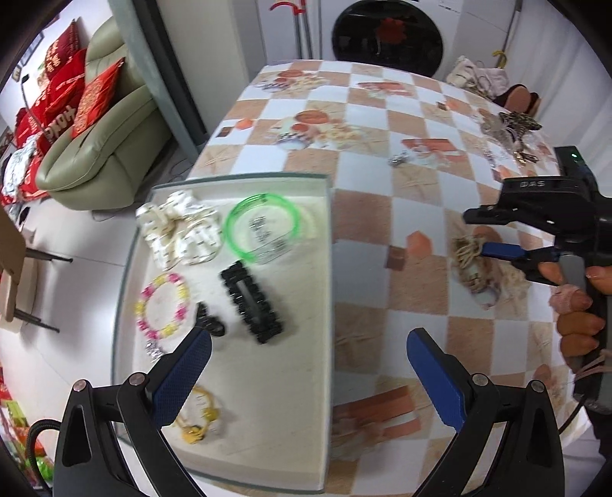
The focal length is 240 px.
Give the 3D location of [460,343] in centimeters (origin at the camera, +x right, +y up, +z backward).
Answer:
(15.1, -8.2, -19.0)

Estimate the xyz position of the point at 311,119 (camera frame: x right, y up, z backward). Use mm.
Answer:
(4, 216, -311)

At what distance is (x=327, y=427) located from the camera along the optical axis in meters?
0.14

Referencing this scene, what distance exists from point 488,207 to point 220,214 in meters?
0.28

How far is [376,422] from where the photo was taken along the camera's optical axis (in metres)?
0.17

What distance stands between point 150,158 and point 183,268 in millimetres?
985

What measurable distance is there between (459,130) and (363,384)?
1.375 ft

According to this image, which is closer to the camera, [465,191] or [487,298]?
[487,298]

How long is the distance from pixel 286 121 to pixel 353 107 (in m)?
0.11

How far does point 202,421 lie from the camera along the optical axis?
16.6cm

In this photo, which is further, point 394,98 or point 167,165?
point 167,165

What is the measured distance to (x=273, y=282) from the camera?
217 mm

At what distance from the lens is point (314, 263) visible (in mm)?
224

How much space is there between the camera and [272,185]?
0.24 m

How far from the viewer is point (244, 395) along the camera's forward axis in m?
0.18

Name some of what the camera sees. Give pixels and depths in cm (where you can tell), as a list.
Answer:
- small silver chain [400,158]
- green bangle [262,227]
- black hair clip [252,306]: 20.0 cm
- glass-edged tray [267,382]
- green sofa [103,145]
- white scrunchie [179,233]: 21.0 cm

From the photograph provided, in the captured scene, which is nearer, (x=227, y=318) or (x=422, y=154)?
(x=227, y=318)

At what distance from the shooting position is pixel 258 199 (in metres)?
0.24
